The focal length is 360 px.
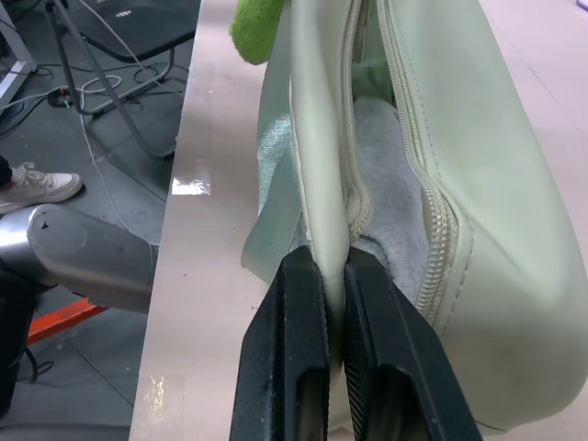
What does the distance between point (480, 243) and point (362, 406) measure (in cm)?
5.3

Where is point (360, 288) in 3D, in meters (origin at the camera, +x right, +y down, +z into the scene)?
(0.014, 0.013, 0.072)

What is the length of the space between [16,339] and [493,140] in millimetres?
425

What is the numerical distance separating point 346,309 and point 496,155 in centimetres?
8.0

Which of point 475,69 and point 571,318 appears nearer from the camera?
point 571,318

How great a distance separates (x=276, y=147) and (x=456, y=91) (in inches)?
2.95

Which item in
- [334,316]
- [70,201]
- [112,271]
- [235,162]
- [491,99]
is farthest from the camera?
[70,201]

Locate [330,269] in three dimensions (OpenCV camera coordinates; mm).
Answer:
(9, 11, 79)

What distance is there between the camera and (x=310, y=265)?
79 millimetres

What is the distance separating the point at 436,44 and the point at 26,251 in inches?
16.10

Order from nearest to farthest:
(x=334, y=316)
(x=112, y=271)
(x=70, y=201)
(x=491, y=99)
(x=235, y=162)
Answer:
(x=334, y=316)
(x=491, y=99)
(x=235, y=162)
(x=112, y=271)
(x=70, y=201)

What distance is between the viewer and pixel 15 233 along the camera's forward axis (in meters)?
0.369

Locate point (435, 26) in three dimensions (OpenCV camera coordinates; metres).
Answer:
(0.052, -0.071, 0.132)

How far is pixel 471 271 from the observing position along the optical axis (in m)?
0.090

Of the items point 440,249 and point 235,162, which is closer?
point 440,249

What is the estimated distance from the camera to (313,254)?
0.082 meters

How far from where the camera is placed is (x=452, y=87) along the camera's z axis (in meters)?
0.127

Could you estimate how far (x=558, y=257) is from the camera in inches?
3.86

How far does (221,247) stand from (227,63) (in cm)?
22.9

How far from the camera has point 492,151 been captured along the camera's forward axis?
0.119 meters

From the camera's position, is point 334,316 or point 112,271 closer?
point 334,316

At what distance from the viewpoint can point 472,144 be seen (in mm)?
120

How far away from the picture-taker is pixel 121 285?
0.444 m
